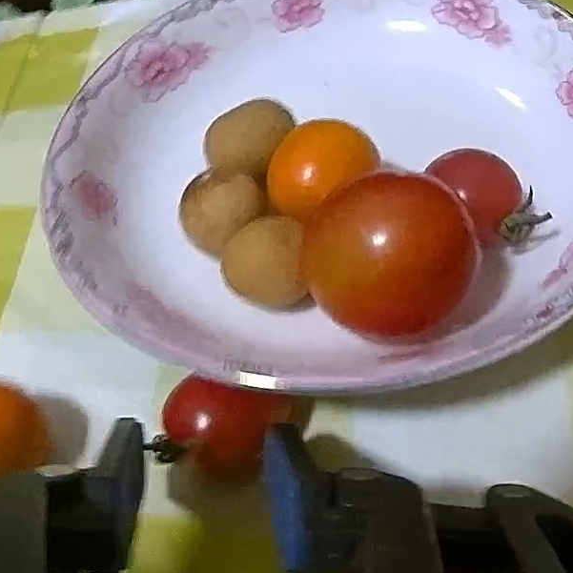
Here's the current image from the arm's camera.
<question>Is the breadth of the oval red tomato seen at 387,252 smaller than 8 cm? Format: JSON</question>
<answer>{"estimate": true}</answer>
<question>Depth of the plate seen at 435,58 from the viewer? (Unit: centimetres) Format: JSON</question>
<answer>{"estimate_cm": 24.0}</answer>
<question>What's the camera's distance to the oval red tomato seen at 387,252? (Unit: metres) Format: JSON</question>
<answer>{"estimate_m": 0.155}</answer>
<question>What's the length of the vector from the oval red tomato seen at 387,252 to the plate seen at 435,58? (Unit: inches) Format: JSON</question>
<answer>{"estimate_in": 4.8}</answer>
